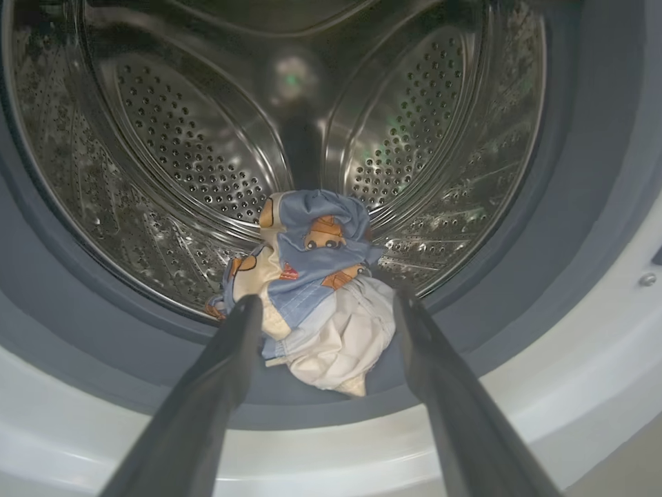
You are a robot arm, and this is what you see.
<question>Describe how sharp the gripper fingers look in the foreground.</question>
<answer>Blurry and out of focus</answer>
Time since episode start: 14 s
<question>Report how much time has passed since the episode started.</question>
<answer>14 seconds</answer>
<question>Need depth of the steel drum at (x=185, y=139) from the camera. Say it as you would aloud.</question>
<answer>forty-eight centimetres</answer>
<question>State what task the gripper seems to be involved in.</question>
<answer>Loading or unloading laundry</answer>
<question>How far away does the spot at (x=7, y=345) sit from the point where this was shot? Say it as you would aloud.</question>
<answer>sixteen centimetres</answer>
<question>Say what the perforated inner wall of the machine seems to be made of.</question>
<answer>Shiny metal</answer>
